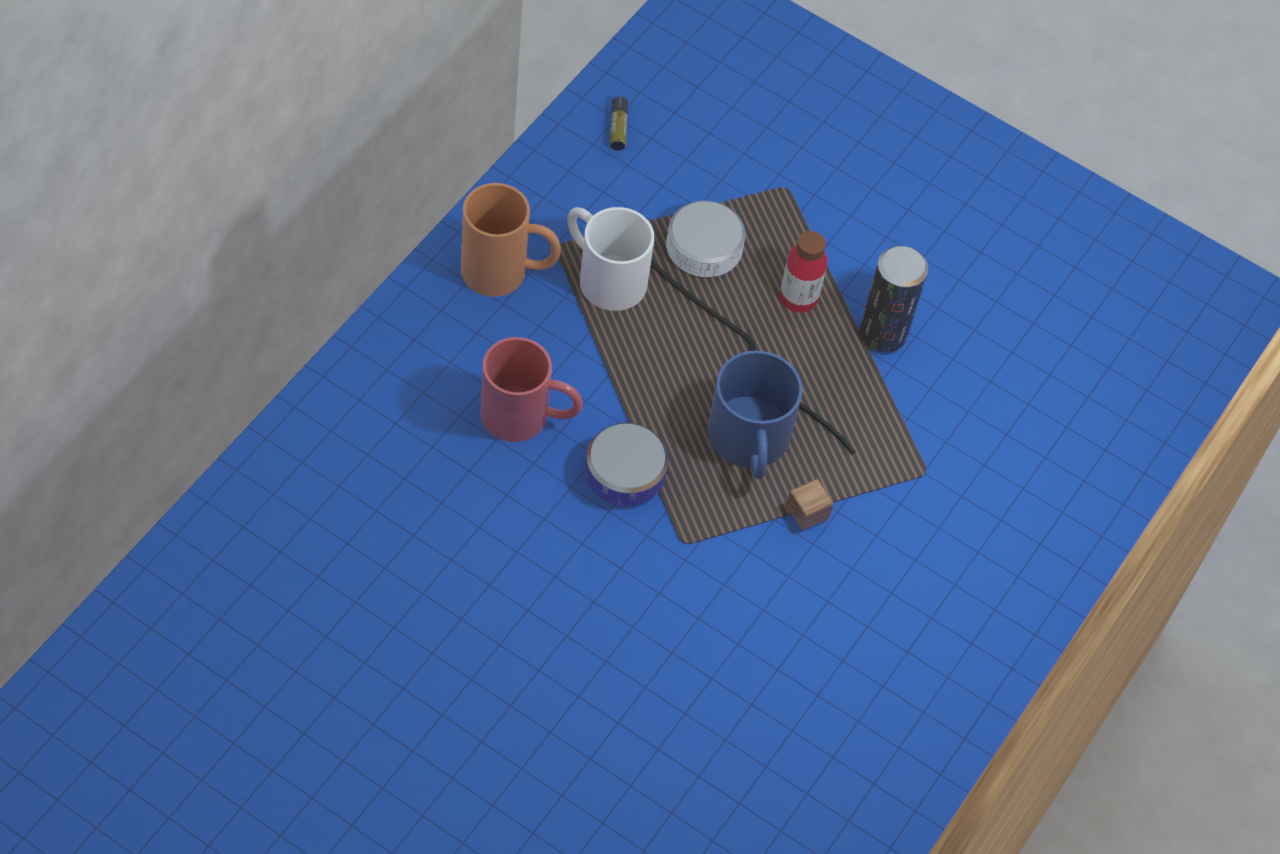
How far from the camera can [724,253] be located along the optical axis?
2710 mm

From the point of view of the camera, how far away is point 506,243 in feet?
8.597

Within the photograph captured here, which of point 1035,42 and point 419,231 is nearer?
point 419,231

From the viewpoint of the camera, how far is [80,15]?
2.370 m

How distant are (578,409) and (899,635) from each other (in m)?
0.404

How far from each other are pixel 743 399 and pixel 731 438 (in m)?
0.087

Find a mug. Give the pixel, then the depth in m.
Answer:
[613,256], 2.734 m

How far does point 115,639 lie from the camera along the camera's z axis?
2.449m

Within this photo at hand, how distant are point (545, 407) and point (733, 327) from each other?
245 millimetres

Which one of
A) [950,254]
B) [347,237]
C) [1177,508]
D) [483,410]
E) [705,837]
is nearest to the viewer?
[1177,508]

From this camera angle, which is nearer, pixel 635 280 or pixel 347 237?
pixel 635 280

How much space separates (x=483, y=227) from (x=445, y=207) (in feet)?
2.541

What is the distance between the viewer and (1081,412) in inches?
105.70

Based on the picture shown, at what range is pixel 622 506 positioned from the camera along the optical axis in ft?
8.451

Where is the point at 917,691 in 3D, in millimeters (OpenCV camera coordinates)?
(278, 265, 2492)

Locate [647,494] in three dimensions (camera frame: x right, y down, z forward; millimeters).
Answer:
(8, 70, 2560)

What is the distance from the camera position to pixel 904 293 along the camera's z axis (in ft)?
8.530

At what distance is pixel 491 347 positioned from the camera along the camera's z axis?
255.6 cm

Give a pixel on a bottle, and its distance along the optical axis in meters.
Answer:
[804, 273], 2.659 meters
